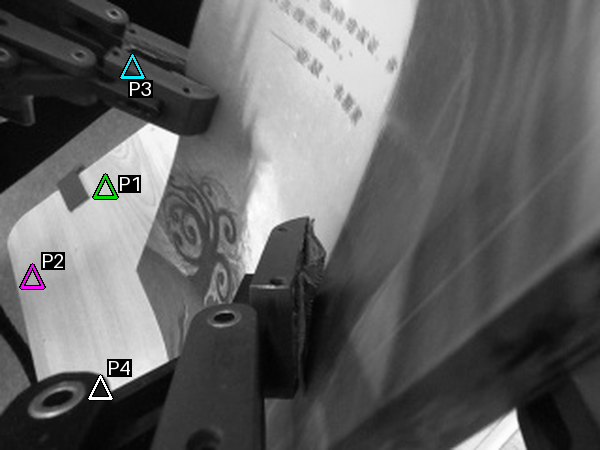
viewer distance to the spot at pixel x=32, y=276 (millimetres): 352
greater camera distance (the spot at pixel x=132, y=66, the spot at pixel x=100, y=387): spot at pixel x=132, y=66
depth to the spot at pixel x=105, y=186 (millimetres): 376
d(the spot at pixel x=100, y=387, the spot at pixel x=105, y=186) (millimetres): 352
